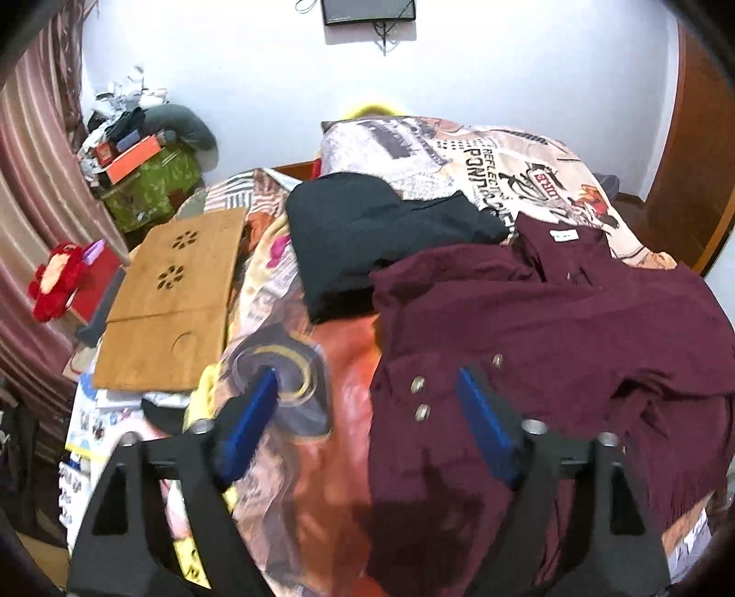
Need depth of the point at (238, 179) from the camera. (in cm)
83.4 cm

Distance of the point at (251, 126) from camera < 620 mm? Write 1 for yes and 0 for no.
0

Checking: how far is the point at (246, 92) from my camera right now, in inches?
41.1 in

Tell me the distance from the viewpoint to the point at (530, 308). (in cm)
27.2 cm

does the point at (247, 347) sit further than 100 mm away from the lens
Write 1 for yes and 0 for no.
1

